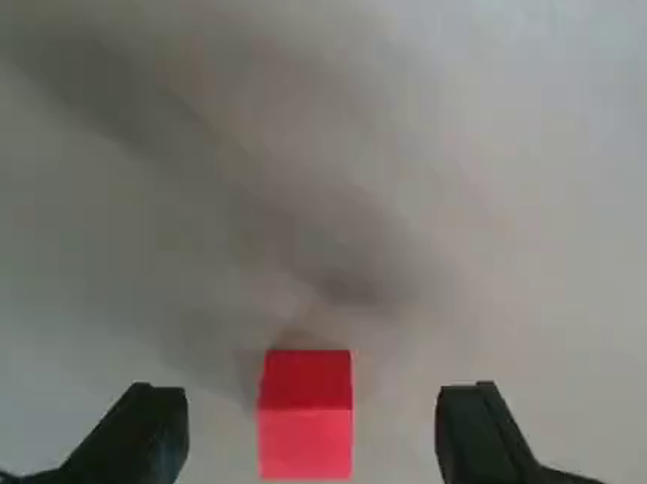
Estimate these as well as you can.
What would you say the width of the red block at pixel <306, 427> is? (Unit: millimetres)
I'd say 33mm.
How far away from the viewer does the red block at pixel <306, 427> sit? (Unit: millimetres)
207mm.
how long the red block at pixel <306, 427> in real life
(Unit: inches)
I'd say 1.9in.
